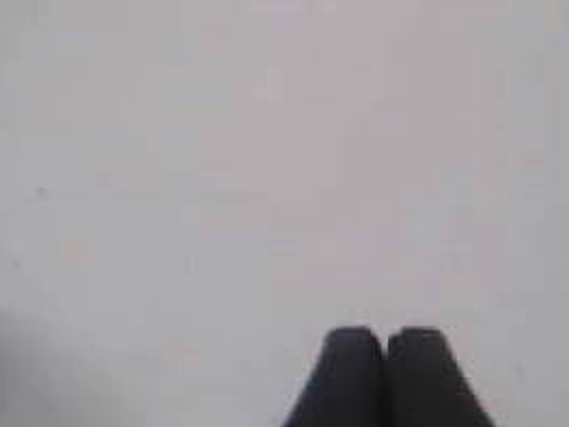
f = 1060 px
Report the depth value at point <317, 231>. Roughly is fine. 46 cm
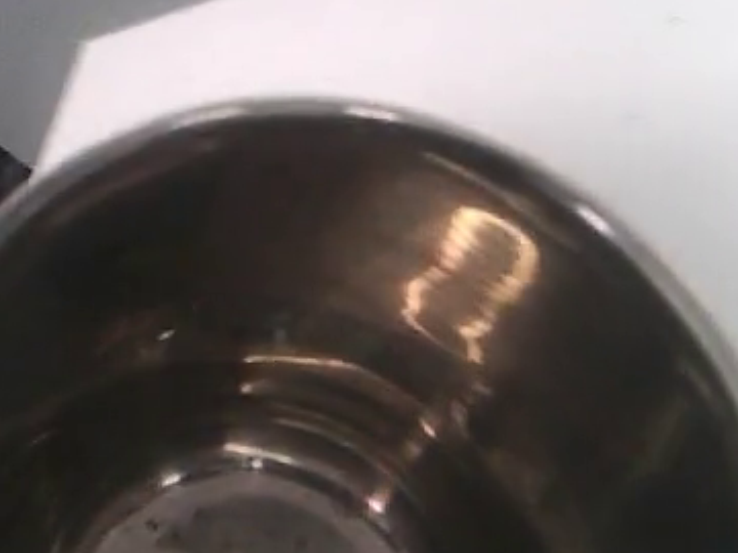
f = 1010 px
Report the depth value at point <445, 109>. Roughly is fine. 45 cm
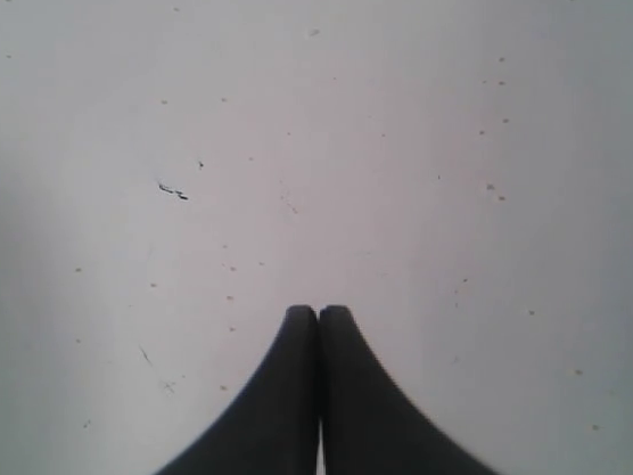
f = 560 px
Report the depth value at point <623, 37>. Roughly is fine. 24 cm
